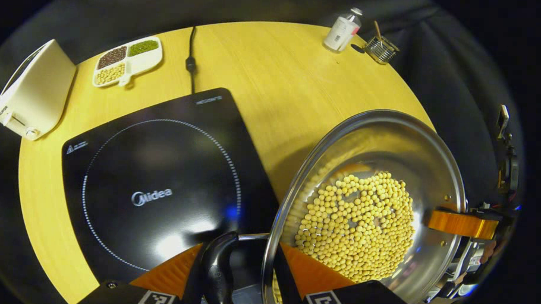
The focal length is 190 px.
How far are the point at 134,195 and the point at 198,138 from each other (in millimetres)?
110

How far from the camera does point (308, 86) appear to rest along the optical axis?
34.6 cm

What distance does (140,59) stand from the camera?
0.272 m

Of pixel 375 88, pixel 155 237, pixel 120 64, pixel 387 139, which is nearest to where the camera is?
pixel 155 237

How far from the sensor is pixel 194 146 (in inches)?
8.28

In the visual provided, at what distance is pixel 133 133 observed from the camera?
0.632 feet

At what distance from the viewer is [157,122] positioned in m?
0.208

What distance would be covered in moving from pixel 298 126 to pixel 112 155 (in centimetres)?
27.3

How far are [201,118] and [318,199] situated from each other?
178 mm

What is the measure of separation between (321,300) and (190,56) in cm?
40.1

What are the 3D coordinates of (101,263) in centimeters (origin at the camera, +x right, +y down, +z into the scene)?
(-19.7, 14.8, 11.8)

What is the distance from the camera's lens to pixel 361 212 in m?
0.199

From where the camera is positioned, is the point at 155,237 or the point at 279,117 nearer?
the point at 155,237

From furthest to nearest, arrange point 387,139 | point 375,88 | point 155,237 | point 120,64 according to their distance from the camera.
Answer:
point 375,88, point 120,64, point 387,139, point 155,237

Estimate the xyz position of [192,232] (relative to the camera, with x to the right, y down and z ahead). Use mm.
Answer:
(-82, 97, 173)

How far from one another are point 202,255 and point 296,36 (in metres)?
0.552

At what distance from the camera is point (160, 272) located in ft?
0.257

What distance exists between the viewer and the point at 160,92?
0.880 feet

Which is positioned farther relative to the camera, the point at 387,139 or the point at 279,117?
the point at 279,117

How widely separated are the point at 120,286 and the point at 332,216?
0.661ft

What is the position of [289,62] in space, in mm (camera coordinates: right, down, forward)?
(47, -216, 363)

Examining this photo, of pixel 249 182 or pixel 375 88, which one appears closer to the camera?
pixel 249 182

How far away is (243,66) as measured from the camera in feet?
1.073
